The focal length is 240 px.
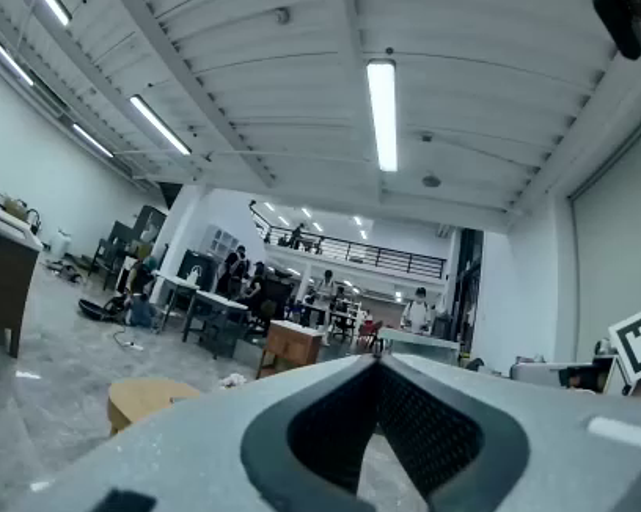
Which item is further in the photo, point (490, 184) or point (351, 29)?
point (490, 184)

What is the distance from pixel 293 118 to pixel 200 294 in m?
2.819

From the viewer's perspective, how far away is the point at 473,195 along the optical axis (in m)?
2.638

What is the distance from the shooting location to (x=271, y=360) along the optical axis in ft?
10.581

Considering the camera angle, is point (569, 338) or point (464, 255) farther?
point (464, 255)

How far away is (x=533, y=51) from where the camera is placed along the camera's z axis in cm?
82.8

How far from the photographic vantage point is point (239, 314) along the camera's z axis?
3.761m

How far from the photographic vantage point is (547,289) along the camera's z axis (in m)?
1.575

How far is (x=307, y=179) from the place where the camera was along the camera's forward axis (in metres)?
3.767

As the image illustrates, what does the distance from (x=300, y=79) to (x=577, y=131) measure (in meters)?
2.524

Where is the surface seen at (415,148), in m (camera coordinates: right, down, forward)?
(1.000, -1.182, 2.267)

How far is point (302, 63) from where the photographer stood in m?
1.727

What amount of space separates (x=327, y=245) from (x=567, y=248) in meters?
5.188

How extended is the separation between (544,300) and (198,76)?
4338 mm

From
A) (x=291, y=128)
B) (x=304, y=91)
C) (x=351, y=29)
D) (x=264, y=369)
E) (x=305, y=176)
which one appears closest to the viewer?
(x=351, y=29)

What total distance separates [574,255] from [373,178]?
2445 mm

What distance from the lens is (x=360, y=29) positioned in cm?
127.3

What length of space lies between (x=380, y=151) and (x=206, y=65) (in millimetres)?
2068

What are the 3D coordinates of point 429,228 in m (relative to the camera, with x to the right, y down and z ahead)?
(2.687, -0.674, 5.398)

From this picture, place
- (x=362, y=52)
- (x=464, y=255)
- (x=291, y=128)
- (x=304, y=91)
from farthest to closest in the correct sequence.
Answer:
1. (x=464, y=255)
2. (x=291, y=128)
3. (x=304, y=91)
4. (x=362, y=52)

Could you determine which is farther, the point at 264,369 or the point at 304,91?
the point at 264,369

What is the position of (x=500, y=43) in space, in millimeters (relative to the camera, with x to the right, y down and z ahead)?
(1121, -1446, 918)

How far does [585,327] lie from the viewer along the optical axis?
116.6cm
